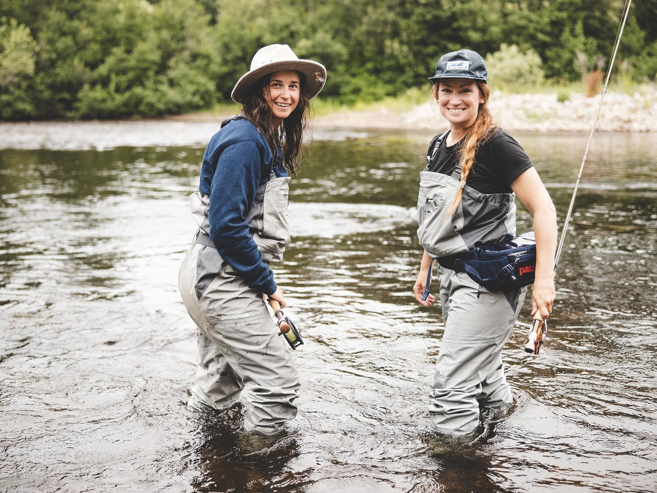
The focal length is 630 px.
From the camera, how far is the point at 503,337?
339 cm

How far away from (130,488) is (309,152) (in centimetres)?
212

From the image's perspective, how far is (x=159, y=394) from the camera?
421 cm

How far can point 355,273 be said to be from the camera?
23.8 feet

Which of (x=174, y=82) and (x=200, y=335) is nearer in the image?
(x=200, y=335)

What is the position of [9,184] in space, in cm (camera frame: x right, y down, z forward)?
(-708, -137, 1402)

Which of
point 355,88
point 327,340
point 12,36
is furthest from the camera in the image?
point 355,88

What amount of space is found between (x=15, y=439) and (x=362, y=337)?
2670mm

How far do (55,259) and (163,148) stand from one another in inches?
597

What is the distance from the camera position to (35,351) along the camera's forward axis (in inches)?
195

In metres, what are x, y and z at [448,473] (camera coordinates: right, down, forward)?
(0.61, 1.16, 3.22)

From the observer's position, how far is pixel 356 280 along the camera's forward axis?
6.94 meters

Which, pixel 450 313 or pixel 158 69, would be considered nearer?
pixel 450 313

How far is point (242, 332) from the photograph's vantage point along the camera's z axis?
10.7 ft

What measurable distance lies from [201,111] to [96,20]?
29.5 feet

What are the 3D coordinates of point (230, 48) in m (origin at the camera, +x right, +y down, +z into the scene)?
(-6.80, -13.70, 43.68)

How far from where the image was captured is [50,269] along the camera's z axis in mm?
7463

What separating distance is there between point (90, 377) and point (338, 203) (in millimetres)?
7751

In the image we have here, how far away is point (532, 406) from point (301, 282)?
3426 mm

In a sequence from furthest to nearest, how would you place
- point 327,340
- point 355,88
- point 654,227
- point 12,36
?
point 355,88
point 12,36
point 654,227
point 327,340

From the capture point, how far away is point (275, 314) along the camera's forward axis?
337 centimetres

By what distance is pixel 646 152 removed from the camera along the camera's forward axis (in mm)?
17386

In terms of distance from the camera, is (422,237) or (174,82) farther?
(174,82)
